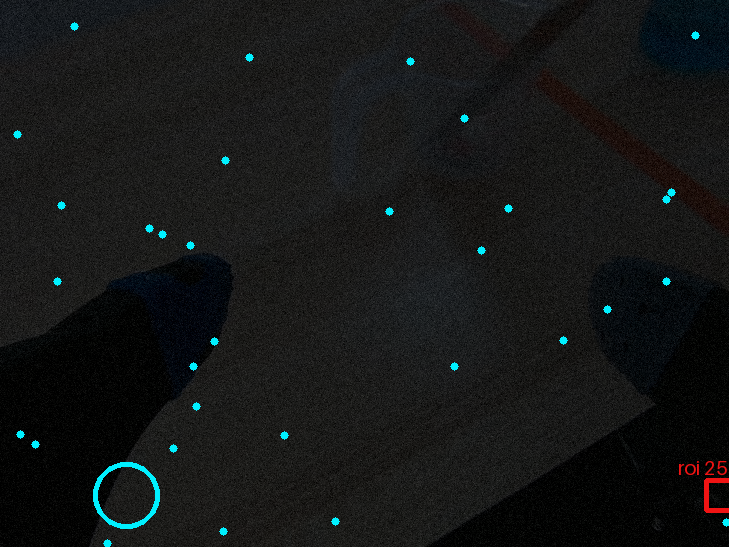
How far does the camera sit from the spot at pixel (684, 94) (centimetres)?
34.4 centimetres.
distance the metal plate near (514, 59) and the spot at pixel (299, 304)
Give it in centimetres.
18.5 centimetres.
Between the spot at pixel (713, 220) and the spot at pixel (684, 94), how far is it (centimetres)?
12.7 centimetres.
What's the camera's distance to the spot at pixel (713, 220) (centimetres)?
28.1 centimetres.
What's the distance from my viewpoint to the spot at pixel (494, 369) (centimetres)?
24.7 centimetres.
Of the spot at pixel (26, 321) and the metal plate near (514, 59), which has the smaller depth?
The metal plate near (514, 59).
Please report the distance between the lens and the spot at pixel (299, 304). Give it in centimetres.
28.3 centimetres.
